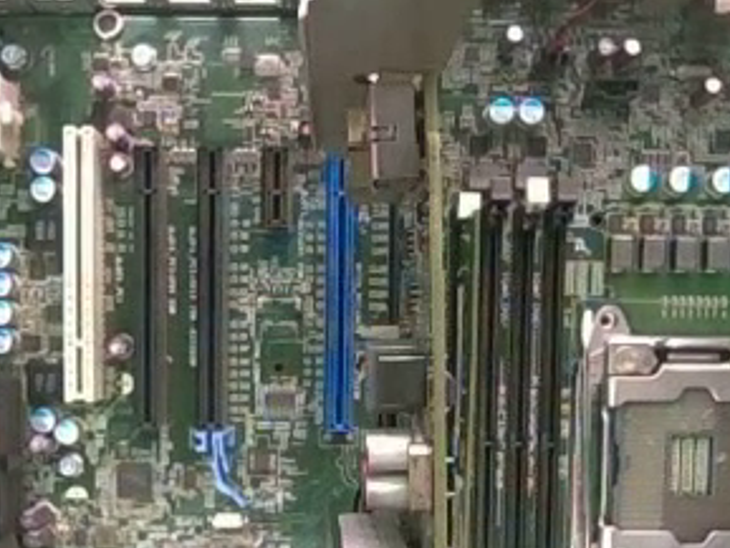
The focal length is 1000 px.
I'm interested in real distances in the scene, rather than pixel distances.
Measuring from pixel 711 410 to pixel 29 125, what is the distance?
24.0cm

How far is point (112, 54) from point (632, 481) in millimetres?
218

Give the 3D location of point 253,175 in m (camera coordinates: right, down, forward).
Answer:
(-0.036, -0.031, 0.327)

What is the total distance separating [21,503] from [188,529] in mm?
54

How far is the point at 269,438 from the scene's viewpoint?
1.057 feet

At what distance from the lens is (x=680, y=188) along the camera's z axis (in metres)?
0.324

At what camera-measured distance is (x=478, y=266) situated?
30.6 cm

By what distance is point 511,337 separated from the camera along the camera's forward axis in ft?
1.065

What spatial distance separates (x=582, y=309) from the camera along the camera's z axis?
32.7cm

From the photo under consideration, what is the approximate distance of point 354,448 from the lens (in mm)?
323

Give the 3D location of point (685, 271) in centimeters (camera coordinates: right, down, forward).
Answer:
(10.4, 0.0, 32.9)

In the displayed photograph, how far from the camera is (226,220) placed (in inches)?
12.82

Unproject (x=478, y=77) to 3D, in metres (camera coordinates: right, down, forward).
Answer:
(0.036, -0.062, 0.331)

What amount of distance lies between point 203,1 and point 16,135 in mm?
73

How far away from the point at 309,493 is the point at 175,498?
0.044m

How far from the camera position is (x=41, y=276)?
1.054ft

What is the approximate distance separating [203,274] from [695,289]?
0.160m

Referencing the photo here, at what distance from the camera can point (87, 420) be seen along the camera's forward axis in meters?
0.320
